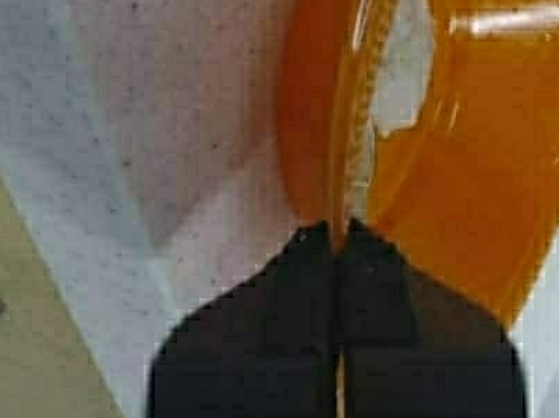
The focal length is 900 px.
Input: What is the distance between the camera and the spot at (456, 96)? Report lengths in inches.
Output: 10.5in
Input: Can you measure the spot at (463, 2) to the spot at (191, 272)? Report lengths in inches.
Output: 4.7in
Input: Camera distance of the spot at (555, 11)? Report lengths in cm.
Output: 26.2cm
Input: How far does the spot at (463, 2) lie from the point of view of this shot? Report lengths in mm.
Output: 256mm
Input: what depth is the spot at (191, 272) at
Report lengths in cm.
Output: 19.7cm
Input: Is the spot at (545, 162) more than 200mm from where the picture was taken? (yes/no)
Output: yes
